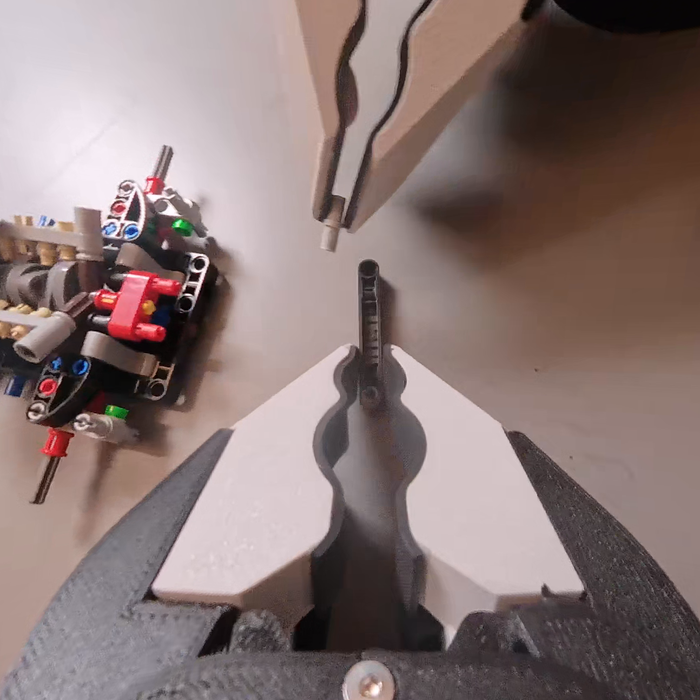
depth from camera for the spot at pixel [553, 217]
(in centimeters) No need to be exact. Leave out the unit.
17
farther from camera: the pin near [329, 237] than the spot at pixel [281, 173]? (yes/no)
no
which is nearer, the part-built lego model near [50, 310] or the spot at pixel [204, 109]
part-built lego model near [50, 310]
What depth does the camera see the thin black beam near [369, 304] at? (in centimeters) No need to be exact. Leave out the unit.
16
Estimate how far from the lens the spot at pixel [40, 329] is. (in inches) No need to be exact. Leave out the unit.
5
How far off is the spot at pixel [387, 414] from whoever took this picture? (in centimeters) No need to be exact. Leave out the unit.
15
